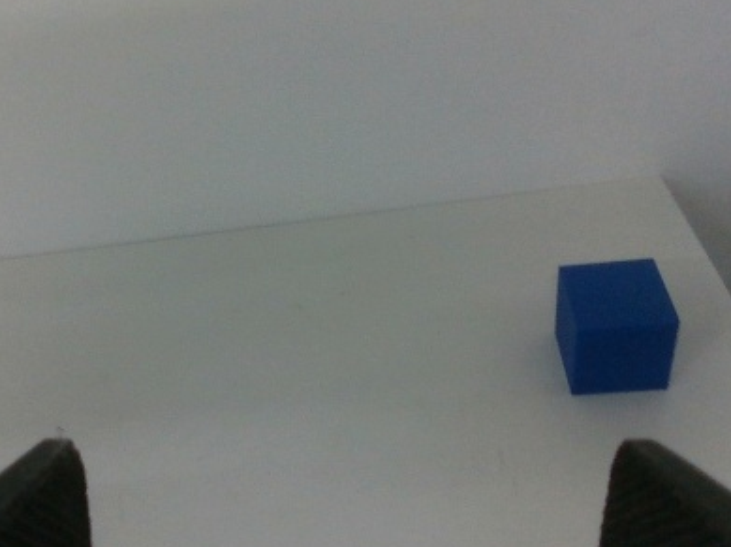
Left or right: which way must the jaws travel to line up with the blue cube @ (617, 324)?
Right.

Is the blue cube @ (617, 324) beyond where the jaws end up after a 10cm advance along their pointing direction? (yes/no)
Yes

